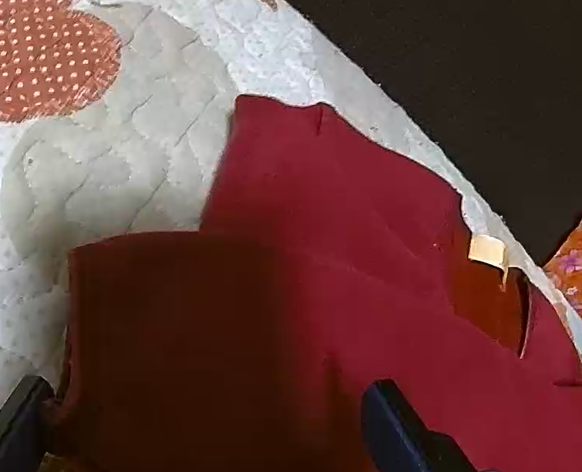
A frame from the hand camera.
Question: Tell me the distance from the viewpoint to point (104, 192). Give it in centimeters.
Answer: 15.4

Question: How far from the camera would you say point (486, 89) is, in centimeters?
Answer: 32.4

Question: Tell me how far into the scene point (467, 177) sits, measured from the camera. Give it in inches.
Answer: 14.8

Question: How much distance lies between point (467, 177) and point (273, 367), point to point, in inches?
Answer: 11.8

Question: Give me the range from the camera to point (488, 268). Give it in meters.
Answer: 0.281

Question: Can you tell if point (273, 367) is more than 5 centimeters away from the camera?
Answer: Yes

